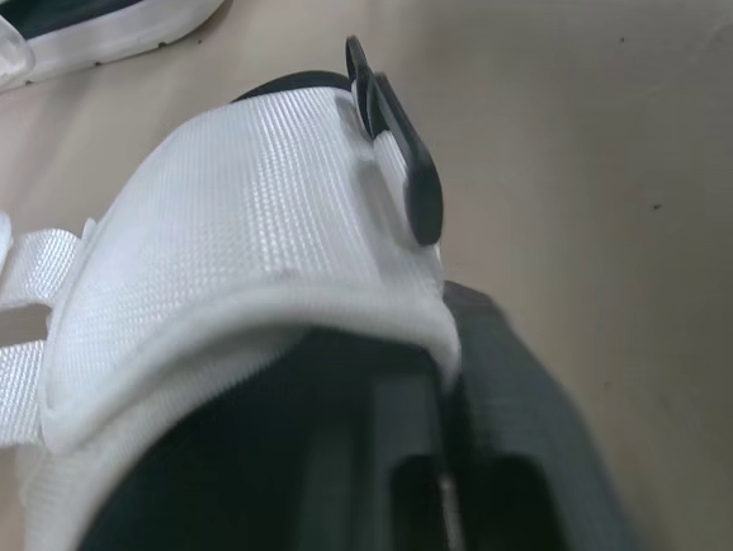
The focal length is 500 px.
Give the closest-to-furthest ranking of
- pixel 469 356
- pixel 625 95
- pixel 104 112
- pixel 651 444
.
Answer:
1. pixel 469 356
2. pixel 651 444
3. pixel 625 95
4. pixel 104 112

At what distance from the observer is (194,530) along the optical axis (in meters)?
0.072

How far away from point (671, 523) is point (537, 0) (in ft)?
0.668

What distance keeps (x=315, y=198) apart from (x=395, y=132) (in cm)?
1.7

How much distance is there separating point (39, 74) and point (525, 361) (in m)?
0.352

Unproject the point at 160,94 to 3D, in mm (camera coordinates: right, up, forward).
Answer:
(-107, 94, 264)

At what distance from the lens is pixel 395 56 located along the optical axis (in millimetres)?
218

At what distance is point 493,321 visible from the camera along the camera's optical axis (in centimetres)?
6.9

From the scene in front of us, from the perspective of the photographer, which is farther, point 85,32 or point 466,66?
point 85,32

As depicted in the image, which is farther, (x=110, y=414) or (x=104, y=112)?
(x=104, y=112)

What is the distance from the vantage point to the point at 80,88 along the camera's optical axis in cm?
29.8

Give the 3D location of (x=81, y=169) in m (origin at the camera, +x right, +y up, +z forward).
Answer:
(-0.138, 0.051, 0.245)

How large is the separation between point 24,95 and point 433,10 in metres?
0.258

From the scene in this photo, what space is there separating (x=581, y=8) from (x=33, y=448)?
0.231m

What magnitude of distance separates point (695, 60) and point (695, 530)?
0.488 ft

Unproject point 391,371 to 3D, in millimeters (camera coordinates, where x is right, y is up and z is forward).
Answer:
(3, -12, 63)

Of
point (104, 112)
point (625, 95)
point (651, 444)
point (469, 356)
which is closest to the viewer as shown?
point (469, 356)

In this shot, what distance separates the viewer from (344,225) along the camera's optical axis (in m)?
0.076

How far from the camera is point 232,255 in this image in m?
0.072

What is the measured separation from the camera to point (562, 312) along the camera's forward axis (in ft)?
0.407

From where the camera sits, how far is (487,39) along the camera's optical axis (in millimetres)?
205

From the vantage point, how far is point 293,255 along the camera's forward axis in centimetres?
6.9

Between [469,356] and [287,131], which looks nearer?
[469,356]
